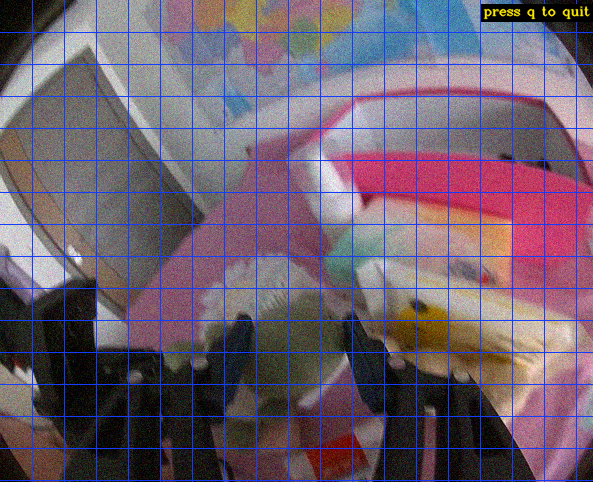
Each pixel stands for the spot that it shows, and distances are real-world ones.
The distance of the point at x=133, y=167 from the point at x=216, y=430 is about 1484 millimetres.
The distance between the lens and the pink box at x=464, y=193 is 129 millimetres.
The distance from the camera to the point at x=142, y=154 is 1047 millimetres.
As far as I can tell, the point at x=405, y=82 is 239 millimetres from the camera.
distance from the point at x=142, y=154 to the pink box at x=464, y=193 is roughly 1536 millimetres
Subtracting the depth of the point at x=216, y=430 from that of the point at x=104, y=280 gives 941 millimetres.
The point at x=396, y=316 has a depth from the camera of 121 millimetres.
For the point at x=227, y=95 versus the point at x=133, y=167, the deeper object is the point at x=133, y=167.
